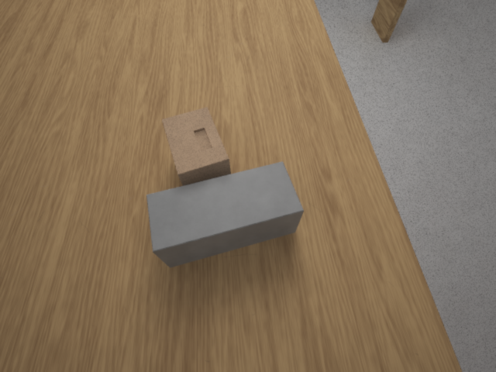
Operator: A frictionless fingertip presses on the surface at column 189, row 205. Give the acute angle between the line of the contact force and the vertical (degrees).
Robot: 0°
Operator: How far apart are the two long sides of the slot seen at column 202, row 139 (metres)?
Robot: 0.013 m
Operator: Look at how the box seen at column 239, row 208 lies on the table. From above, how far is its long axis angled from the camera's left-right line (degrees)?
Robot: 16°
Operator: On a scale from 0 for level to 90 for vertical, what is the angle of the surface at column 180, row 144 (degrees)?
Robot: 0°
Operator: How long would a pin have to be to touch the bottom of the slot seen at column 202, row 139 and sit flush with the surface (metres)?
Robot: 0.004 m
